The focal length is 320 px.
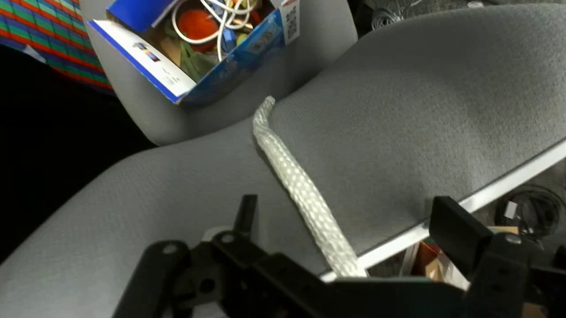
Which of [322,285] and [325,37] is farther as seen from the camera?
[325,37]

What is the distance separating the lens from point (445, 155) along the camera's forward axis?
163 millimetres

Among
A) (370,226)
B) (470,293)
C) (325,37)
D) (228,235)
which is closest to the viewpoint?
(470,293)

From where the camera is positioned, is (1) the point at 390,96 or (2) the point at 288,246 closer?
(2) the point at 288,246

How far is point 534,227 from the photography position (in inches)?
42.85

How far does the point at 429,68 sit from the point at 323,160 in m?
0.088

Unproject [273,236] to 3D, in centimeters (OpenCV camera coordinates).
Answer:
(-0.6, 4.0, 17.2)

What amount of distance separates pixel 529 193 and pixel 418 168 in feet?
3.914

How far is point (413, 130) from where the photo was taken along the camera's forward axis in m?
0.179

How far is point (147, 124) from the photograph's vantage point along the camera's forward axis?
674 mm

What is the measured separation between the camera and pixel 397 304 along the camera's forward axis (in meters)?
0.086

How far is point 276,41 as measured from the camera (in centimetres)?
57.9

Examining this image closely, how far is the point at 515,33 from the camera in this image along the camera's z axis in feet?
0.615

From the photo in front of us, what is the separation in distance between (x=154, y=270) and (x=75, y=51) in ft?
2.572

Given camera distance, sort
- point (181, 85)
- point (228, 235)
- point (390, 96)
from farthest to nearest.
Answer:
1. point (181, 85)
2. point (390, 96)
3. point (228, 235)

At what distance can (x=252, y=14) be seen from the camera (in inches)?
24.63

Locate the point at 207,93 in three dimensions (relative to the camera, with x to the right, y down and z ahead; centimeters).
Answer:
(-12.8, -11.1, 53.6)

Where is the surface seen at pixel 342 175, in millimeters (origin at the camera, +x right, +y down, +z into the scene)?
(32, 8, 181)

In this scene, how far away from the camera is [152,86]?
64.2 cm

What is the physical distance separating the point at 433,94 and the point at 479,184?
6.2 cm

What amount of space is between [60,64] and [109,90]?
136 millimetres

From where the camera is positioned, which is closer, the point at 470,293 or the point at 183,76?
the point at 470,293

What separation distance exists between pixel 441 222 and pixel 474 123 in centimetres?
5.6
